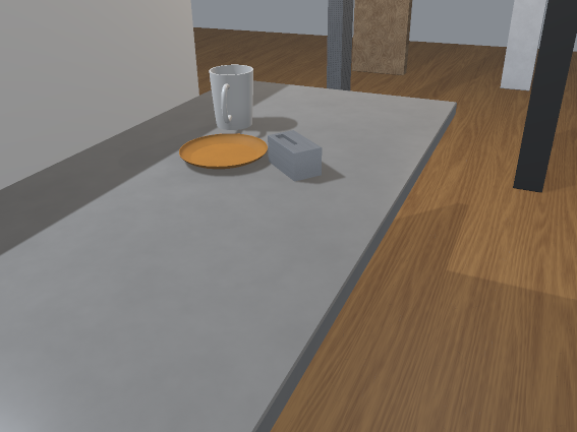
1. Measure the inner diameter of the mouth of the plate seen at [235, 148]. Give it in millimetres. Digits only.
149
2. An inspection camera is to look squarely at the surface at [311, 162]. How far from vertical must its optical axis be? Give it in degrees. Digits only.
90
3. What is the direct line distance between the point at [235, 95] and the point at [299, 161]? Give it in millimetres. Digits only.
263
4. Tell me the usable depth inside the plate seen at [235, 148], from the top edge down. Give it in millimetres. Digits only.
12
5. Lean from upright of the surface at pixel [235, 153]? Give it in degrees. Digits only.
90
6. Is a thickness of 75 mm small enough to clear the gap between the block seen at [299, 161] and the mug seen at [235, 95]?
yes
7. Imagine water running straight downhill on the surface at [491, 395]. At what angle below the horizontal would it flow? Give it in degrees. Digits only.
0
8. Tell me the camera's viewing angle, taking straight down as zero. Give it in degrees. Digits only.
61
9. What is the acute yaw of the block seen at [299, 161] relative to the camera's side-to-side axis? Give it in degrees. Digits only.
62
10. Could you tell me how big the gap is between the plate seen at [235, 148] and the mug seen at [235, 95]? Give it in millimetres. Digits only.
30
